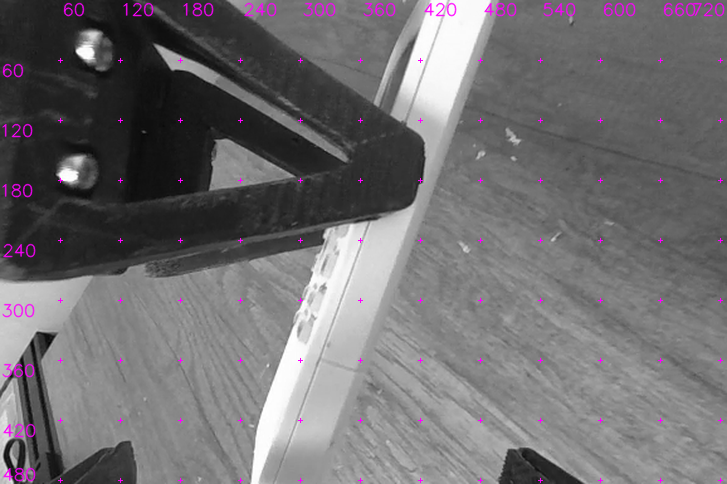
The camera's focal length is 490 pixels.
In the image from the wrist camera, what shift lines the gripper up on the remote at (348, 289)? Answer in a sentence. Along its own axes, the gripper should go toward the remote at (348, 289) by 4 millimeters to the right and 29 millimeters up.
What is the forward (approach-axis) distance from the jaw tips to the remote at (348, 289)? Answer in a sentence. Measured along the approach axis, the fingertips are short of the remote at (348, 289) by 26 millimeters.
